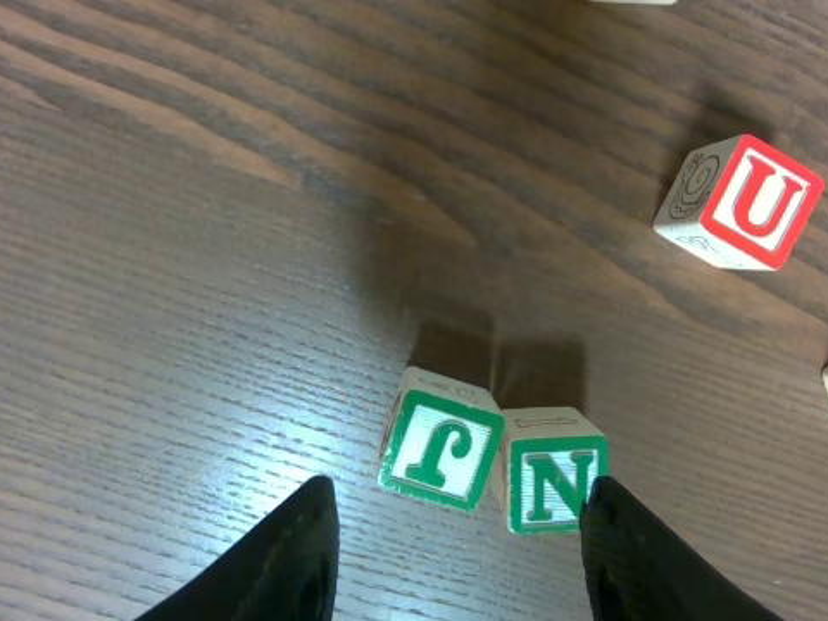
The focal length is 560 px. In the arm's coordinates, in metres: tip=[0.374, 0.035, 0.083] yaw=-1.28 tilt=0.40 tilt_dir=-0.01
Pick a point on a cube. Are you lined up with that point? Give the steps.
Cube: at (442, 439)
Where the gripper would land: (424, 416)
Gap right in the image: about 0.004 m
Gap up in the image: about -0.007 m
Image right, in the arm's axes = (cos(yaw), sin(yaw)) = (cos(-1.28), sin(-1.28)) = (0.287, -0.958)
Image up, in the arm's axes = (-sin(yaw), cos(yaw)) = (0.958, 0.287)
Move = gap right * image right + gap up * image up = 0.004 * (0.287, -0.958) + (-0.007) * (0.958, 0.287) = (-0.006, -0.006) m
Goal = tip + move = (0.374, 0.035) + (-0.006, -0.006) = (0.368, 0.029) m
Length of the move = sqrt((-0.006)^2 + (-0.006)^2) = 0.008 m
Lined up (within 0.02 m)? 0.008 < 0.02, so yes
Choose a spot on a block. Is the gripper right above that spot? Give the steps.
Block: at (733, 214)
Where the gripper would land: (424, 416)
Gap right in the image: about 0.088 m
Gap up in the image: about 0.057 m
Image right, in the arm's axes = (cos(yaw), sin(yaw)) = (cos(-1.28), sin(-1.28)) = (0.287, -0.958)
Image up, in the arm's axes = (-sin(yaw), cos(yaw)) = (0.958, 0.287)
Move = gap right * image right + gap up * image up = 0.088 * (0.287, -0.958) + 0.057 * (0.958, 0.287) = (0.080, -0.068) m
Goal = tip + move = (0.374, 0.035) + (0.080, -0.068) = (0.454, -0.033) m
Length of the move = sqrt(0.080^2 + (-0.068)^2) = 0.105 m
Lined up (within 0.02 m)? 0.105 >= 0.02, so no
